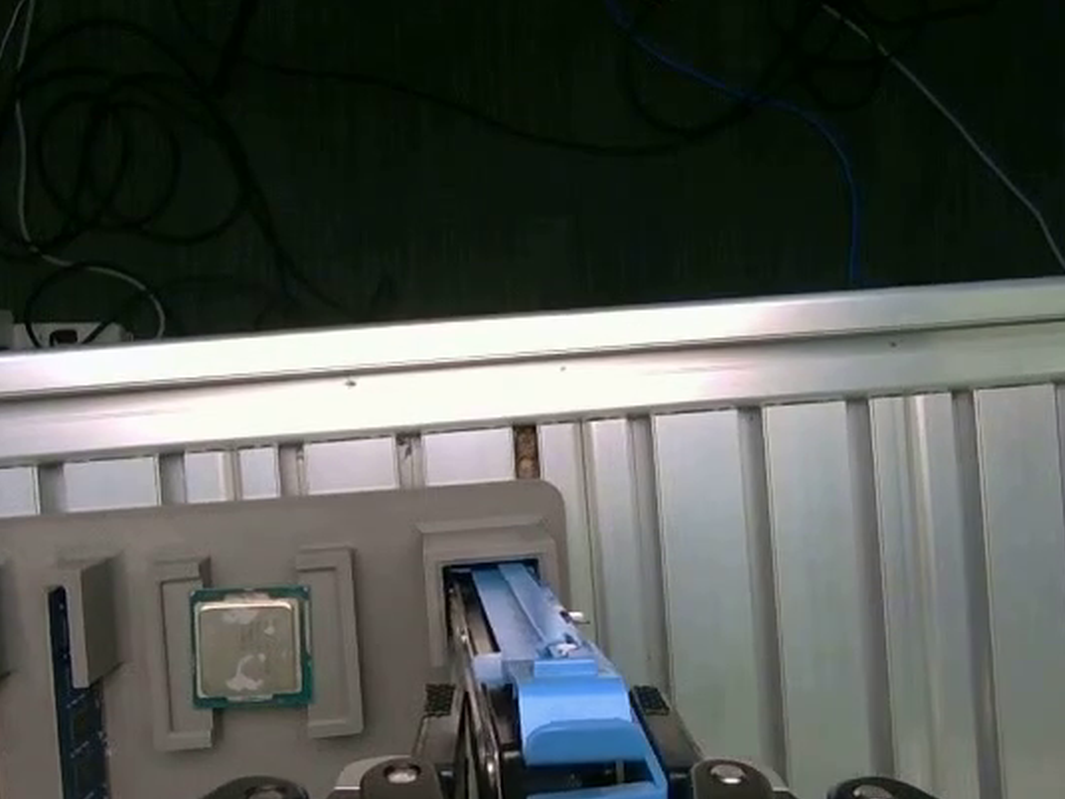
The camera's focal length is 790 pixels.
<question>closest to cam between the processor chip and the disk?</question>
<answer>The disk</answer>
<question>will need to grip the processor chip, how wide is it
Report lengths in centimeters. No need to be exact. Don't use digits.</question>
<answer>Four centimetres</answer>
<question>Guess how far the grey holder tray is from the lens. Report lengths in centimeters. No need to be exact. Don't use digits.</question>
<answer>Twenty-five centimetres</answer>
